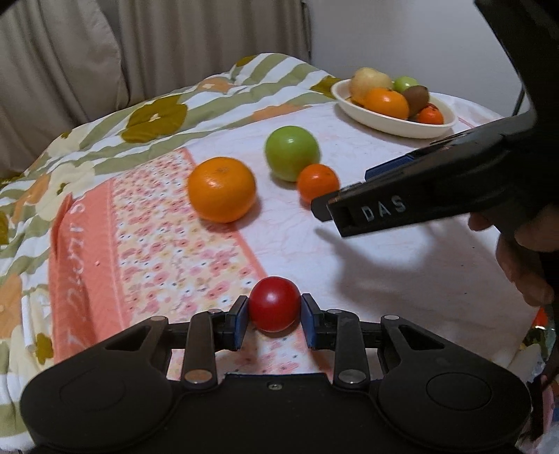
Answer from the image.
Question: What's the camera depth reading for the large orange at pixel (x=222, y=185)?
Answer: 191 mm

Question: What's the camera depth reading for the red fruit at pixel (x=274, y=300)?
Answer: 137 mm

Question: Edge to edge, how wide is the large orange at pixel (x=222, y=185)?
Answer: 54 mm

